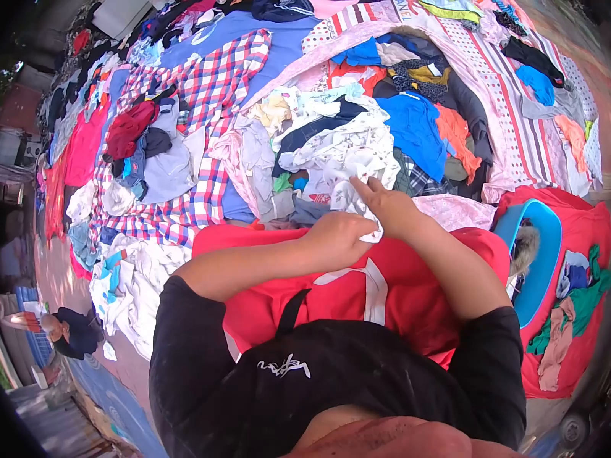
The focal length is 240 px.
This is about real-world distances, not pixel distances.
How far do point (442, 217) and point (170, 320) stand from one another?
0.714 m

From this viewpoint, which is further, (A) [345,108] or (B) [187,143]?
(B) [187,143]

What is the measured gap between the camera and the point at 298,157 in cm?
73.3

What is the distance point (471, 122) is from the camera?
62.8cm

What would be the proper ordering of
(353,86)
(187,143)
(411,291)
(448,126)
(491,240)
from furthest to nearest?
(187,143), (353,86), (448,126), (411,291), (491,240)

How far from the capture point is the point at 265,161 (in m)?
0.916

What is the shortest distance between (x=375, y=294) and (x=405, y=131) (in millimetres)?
539

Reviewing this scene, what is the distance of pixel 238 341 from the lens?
1.509ft

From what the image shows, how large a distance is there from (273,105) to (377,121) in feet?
1.474

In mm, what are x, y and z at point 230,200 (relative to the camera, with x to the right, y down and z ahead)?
(-329, -123, 983)

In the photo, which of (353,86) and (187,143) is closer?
(353,86)

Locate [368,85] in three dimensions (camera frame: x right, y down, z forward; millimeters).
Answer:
(247, -576, 788)

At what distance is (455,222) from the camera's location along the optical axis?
0.610 meters

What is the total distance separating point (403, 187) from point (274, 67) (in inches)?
36.20

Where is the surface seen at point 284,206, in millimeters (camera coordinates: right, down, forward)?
(-76, -81, 849)

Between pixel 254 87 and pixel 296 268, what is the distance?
1.052m

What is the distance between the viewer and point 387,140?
63.3 cm

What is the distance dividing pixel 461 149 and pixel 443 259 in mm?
542

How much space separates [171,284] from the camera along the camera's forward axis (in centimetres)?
34.6

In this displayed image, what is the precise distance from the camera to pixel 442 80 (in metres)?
0.695

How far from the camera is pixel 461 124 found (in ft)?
2.167

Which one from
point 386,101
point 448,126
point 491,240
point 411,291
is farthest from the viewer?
point 386,101

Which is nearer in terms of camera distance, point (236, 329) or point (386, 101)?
point (236, 329)
